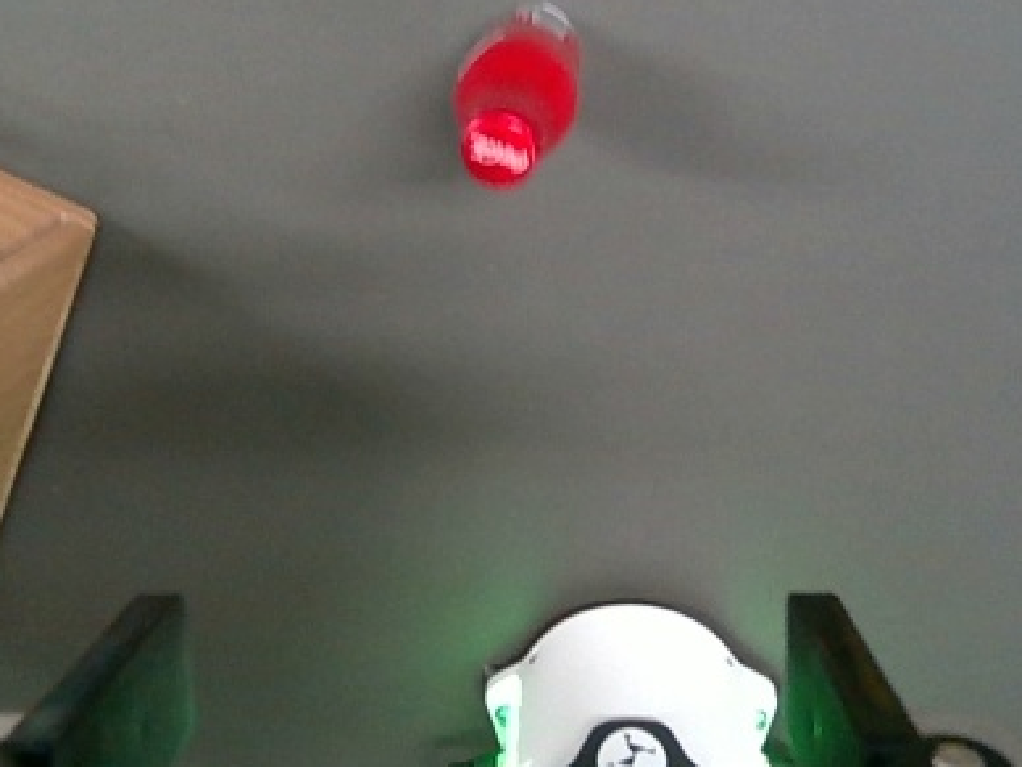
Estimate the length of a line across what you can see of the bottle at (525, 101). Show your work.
Real size ≈ 5.2 cm
Opposite edges: (472, 52), (563, 136)
Size in pixels = √((563 − 472)² + (136 − 52)²) = 124 px
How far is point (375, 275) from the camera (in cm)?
57.6
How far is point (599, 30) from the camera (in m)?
0.52
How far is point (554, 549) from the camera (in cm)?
63.8
